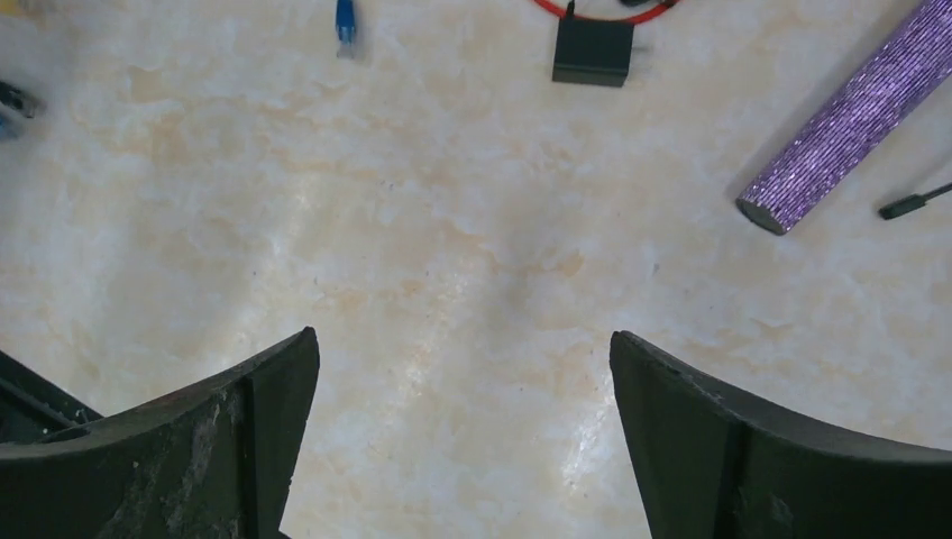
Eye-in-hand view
The distance from the fingertips to the glittery purple cylinder is 28.0cm.
